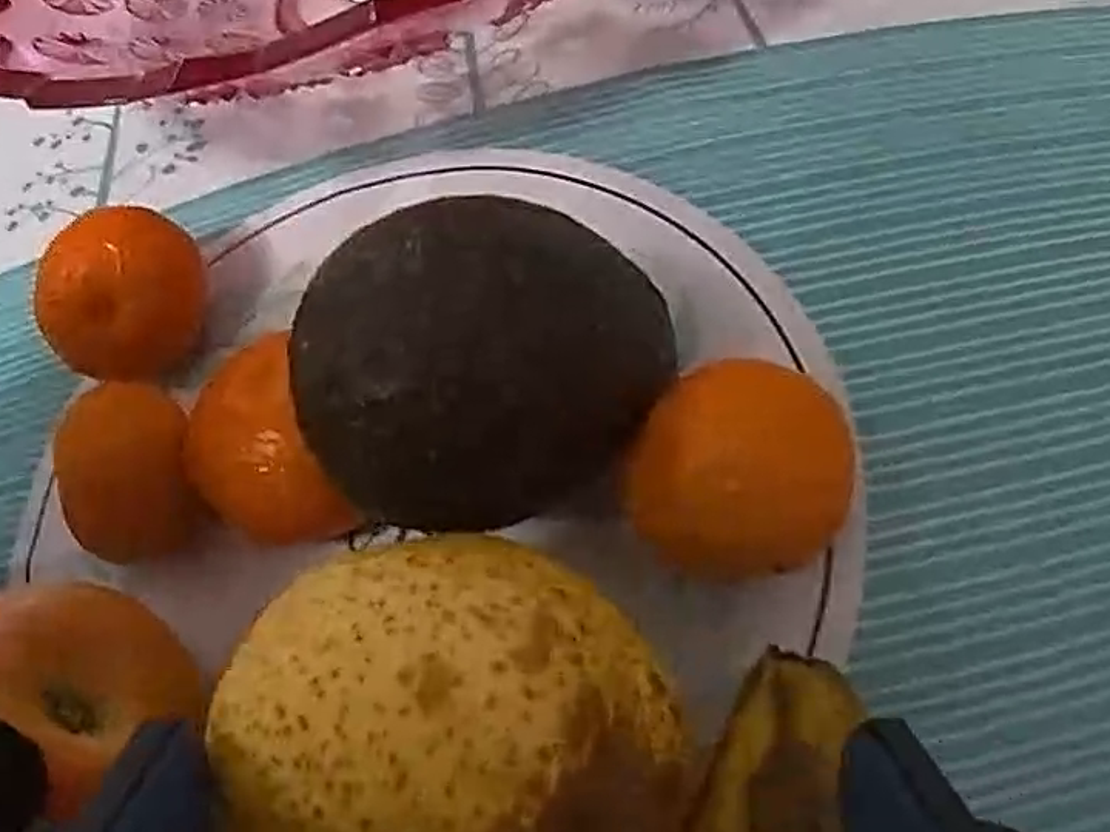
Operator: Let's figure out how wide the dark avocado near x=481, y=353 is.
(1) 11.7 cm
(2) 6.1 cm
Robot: (2)
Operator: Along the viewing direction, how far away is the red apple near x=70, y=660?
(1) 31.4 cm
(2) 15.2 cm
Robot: (2)
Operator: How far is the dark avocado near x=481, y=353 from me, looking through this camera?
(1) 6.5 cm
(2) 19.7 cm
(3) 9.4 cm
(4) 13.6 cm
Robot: (4)
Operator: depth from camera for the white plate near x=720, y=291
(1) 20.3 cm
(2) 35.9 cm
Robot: (1)
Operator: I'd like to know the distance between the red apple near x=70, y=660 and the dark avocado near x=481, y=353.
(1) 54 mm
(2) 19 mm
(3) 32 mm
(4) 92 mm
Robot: (4)
